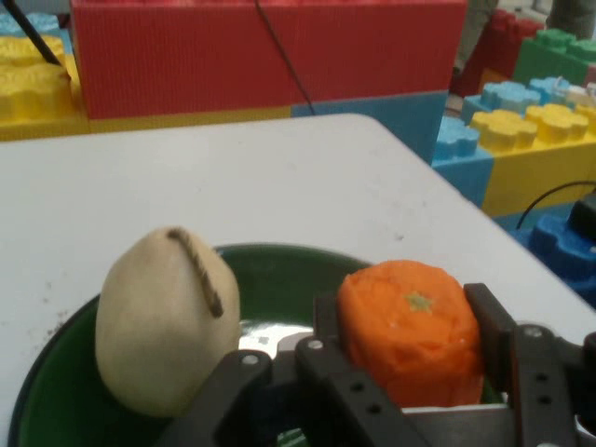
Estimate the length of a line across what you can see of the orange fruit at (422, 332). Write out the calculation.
Physical size ≈ 4.0 cm
Endpoints: (345, 339), (478, 328)
Apparent size = √((478 − 345)² + (339 − 328)²) = 133 px
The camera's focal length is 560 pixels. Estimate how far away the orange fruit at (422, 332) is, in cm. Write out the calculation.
Depth = focal length × physical size ÷ apparent size = 560 × 4.0 ÷ 133 = 16.8 cm
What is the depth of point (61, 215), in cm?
42.0
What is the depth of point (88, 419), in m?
0.268
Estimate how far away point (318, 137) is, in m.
0.568
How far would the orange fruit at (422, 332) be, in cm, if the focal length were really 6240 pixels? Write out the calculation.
Depth = focal length × physical size ÷ apparent size = 6240 × 4.0 ÷ 133 = 187.7 cm
